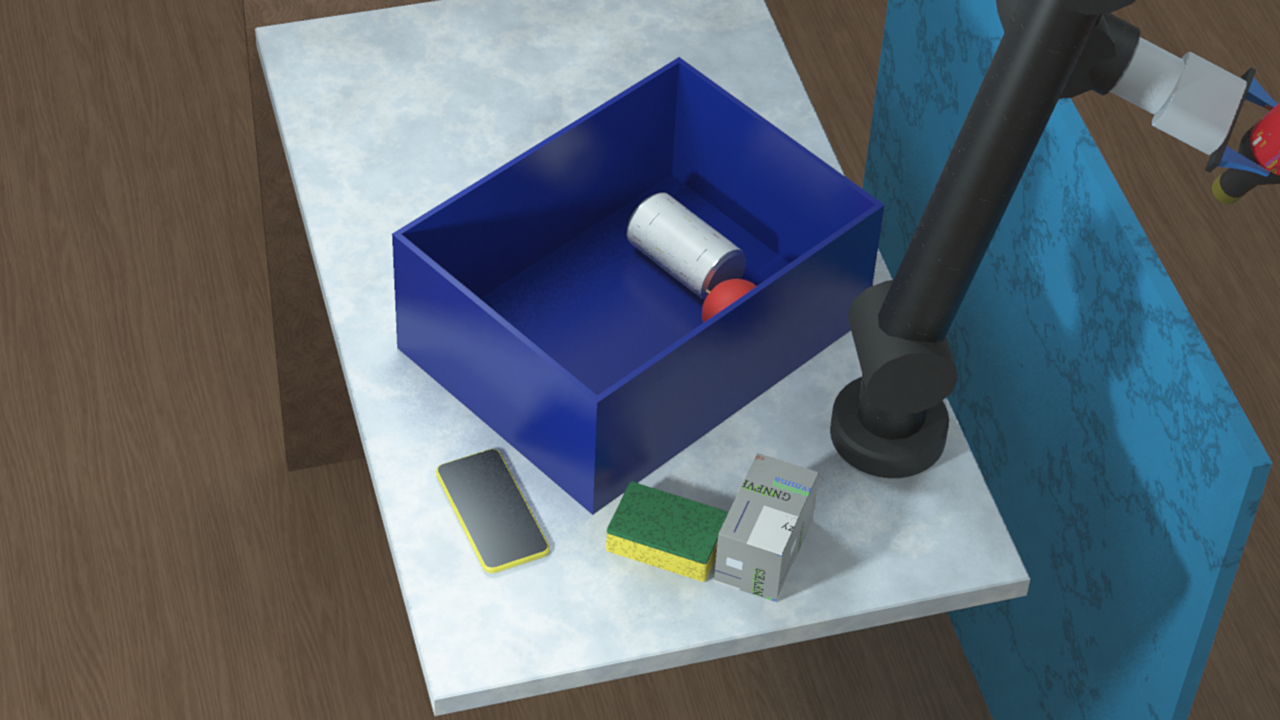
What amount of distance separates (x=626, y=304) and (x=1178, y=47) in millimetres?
1842

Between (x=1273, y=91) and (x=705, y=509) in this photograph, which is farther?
(x=1273, y=91)

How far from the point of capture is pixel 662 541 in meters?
2.599

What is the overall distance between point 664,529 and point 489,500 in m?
0.182

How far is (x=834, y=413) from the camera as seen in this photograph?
8.922 feet

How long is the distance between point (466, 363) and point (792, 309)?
1.095ft

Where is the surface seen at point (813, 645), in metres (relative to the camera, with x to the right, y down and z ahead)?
(0.230, 0.379, 3.563)

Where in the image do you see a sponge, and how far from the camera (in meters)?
[665, 531], 2.608 meters

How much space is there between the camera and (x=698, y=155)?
9.599 ft

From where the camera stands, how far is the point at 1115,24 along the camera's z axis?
2466mm

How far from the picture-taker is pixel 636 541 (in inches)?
102.42

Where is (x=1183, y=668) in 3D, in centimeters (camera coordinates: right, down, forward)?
(57.3, 32.5, 283.1)

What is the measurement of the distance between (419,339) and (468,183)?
0.923 feet

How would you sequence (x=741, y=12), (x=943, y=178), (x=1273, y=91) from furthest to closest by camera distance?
(x=1273, y=91)
(x=741, y=12)
(x=943, y=178)

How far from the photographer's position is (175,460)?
373.4cm

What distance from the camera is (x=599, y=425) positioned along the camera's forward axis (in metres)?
2.565

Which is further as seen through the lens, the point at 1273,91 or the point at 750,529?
the point at 1273,91

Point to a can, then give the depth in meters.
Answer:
(684,244), 2.829 meters

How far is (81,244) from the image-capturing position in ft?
13.142
